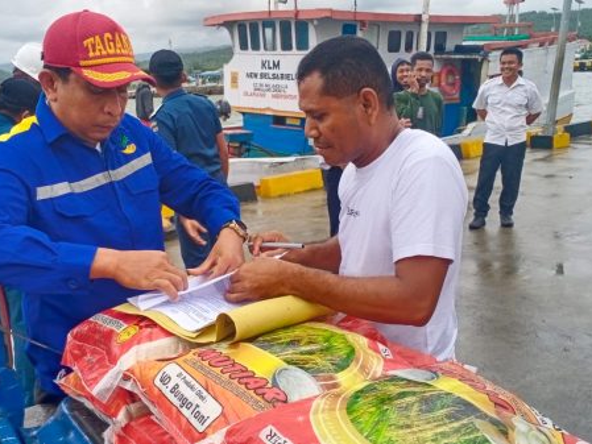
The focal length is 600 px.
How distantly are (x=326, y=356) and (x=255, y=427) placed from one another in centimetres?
27

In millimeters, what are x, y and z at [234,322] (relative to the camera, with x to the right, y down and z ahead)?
(-131, 212, 1271)

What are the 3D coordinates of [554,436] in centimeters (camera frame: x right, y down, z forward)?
(44, 37, 106)

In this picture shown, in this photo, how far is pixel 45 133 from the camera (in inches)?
60.7

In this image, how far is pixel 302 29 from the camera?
12456mm

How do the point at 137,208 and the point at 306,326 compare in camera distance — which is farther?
the point at 137,208

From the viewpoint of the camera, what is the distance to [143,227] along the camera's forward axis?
1695mm

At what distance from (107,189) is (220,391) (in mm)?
751

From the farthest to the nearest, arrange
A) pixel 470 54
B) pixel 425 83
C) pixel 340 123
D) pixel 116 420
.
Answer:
pixel 470 54 → pixel 425 83 → pixel 340 123 → pixel 116 420

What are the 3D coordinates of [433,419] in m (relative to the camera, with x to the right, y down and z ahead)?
(0.21, 0.31, 0.96)

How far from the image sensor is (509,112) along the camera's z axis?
6.42 metres

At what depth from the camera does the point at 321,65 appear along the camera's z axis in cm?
150

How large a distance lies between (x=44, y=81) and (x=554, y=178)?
892cm

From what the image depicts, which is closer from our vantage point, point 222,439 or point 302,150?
point 222,439

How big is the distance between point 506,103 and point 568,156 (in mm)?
5592

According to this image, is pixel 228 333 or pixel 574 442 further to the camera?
pixel 228 333

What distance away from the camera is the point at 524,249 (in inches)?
232

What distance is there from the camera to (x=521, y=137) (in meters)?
6.49

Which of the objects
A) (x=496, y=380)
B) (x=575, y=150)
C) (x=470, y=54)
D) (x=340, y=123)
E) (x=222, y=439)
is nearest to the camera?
(x=222, y=439)

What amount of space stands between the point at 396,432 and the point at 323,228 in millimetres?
5959

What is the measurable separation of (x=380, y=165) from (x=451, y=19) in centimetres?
1368

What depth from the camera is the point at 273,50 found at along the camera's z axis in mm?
13050

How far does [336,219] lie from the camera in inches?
204
